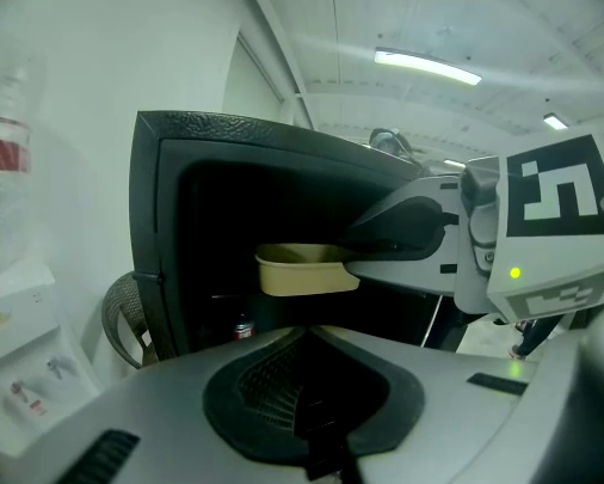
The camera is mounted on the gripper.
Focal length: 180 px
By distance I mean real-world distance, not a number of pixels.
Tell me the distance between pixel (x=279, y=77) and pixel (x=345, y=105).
158.7cm
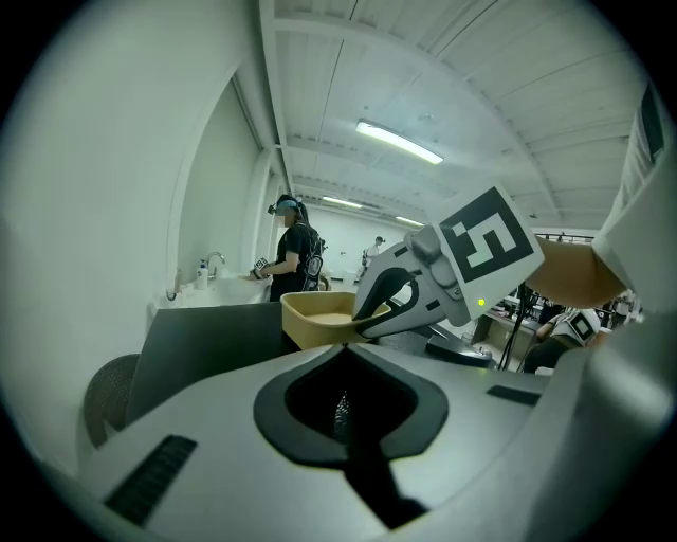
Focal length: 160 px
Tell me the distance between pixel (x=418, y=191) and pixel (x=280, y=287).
363.6cm
